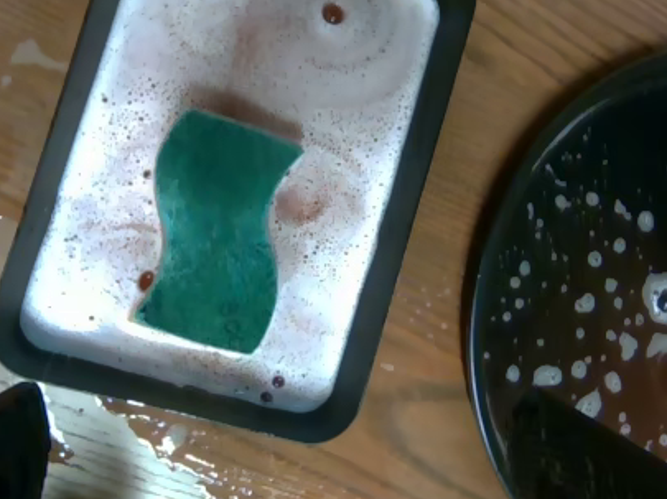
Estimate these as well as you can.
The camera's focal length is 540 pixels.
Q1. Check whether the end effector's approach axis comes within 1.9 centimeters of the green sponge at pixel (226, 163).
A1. No

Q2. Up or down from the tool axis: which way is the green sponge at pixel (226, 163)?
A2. Down

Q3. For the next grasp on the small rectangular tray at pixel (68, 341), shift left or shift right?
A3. Left

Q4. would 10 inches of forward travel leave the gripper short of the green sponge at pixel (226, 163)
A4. No

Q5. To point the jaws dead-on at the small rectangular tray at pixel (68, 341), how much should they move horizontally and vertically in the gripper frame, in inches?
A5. 4.3 inches to the left, then 4.1 inches down

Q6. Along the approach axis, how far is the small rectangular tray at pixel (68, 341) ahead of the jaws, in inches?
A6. Roughly 6.0 inches

